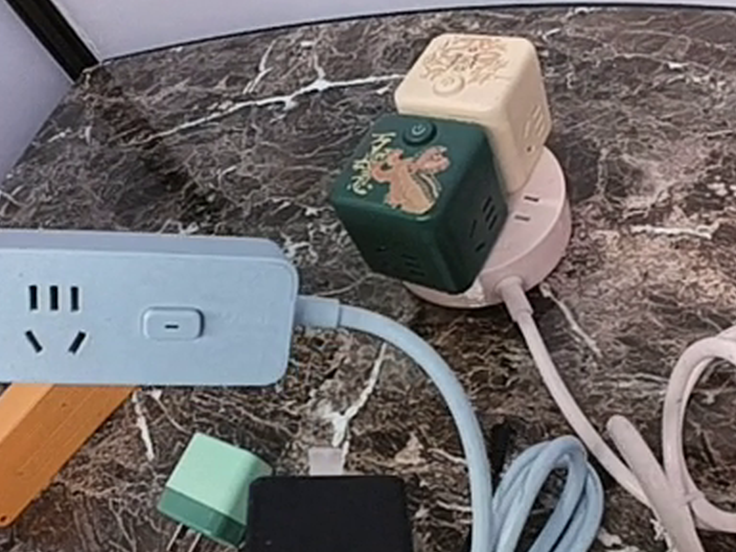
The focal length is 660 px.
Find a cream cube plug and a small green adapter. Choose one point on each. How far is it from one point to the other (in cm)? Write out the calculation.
Cream cube plug: pixel (472, 79), depth ≈ 27.9 cm
Small green adapter: pixel (211, 478), depth ≈ 29.7 cm
Gap across the image ≈ 21.8 cm
Depth gap = 29.7 - 27.9 = 1.8 cm
Distance = sqrt(gap across the image^2 + depth gap^2) = sqrt(21.8^2 + 1.8^2) = 21.9 cm
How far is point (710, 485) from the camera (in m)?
0.238
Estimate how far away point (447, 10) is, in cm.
47.4
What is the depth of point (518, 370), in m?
0.298
